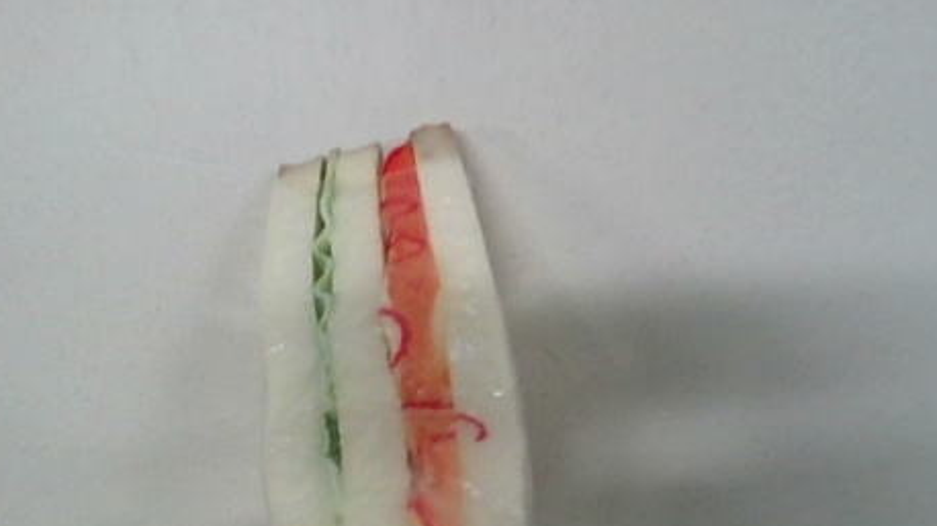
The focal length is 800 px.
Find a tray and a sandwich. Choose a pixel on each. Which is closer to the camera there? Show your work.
Tray: pixel (794, 230), depth ~ 21.2 cm
Sandwich: pixel (395, 434), depth ~ 14.0 cm
Comparison: 14.0 < 21.2
Answer: sandwich
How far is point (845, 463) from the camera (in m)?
0.222
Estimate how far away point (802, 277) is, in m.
0.213
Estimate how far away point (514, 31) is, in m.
0.203
